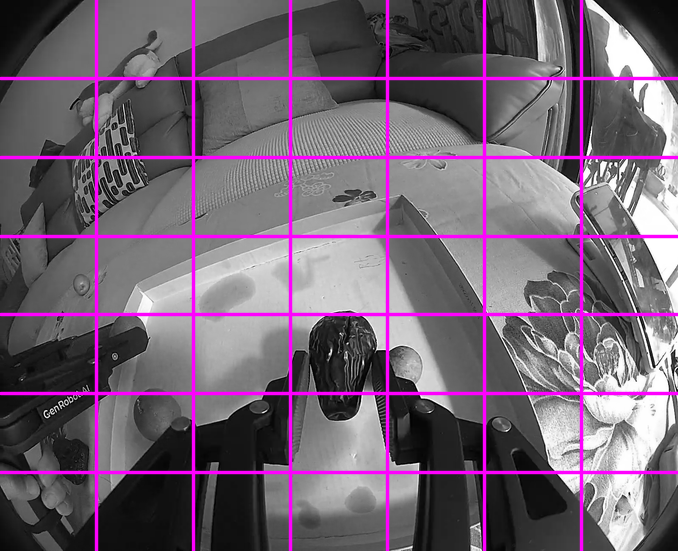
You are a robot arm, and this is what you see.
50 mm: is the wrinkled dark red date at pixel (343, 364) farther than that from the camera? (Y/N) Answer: Y
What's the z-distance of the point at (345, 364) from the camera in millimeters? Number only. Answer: 110
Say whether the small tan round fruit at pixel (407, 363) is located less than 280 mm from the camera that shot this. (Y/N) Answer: Y
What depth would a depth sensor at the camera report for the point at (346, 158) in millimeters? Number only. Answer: 373
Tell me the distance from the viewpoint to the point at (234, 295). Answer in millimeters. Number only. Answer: 218
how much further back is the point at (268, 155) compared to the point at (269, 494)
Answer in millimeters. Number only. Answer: 314
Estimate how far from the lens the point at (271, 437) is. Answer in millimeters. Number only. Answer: 69
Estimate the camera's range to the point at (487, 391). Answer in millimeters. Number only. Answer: 124
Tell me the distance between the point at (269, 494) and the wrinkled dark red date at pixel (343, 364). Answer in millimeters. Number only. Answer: 94
